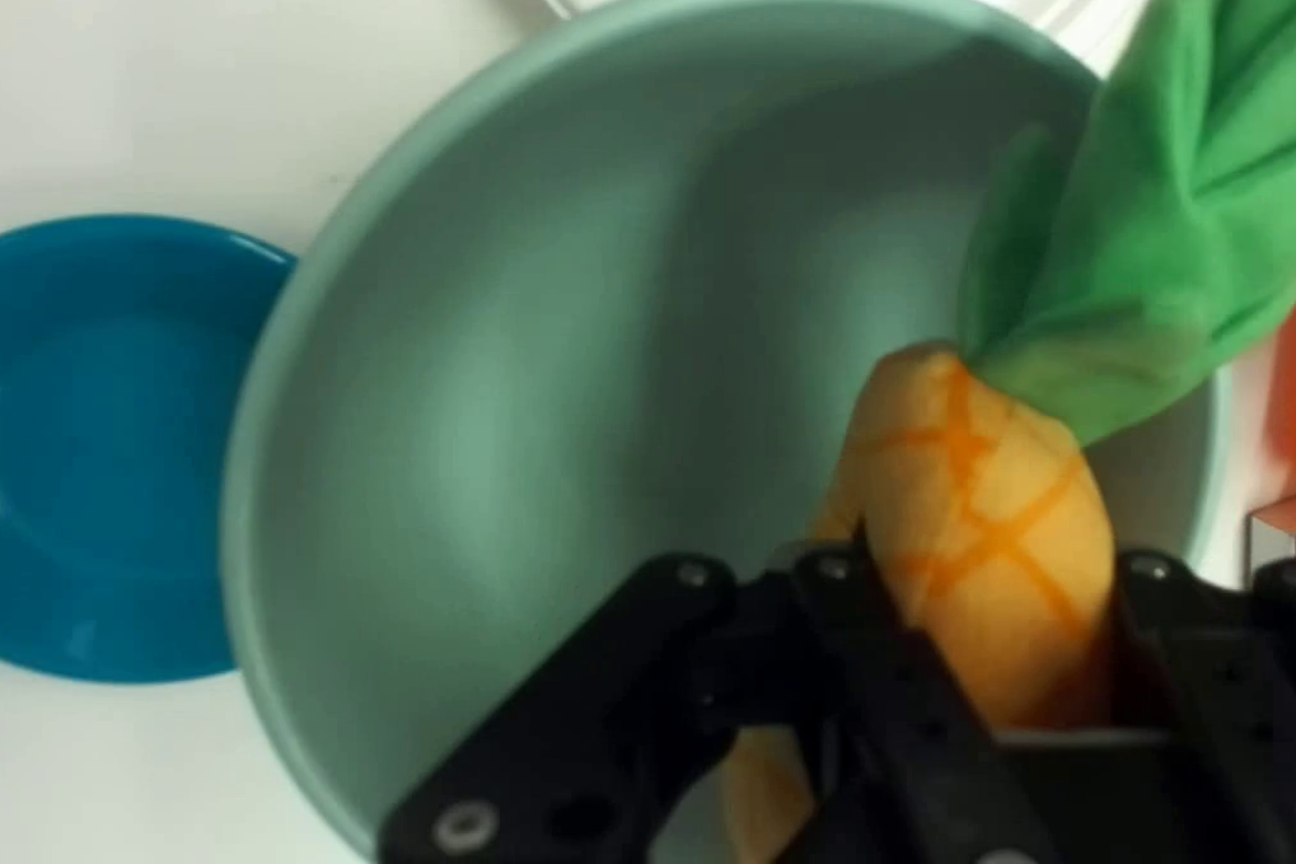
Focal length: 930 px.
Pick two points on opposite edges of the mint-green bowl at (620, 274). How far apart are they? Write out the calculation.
Physical span ~ 14.5 cm
Edge pixels: (231, 625), (1004, 15)
Span in the image = sqrt((1004 - 231)**2 + (625 - 15)**2) = 985 px
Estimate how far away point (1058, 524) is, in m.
0.122
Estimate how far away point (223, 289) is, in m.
0.179
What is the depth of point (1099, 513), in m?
0.128
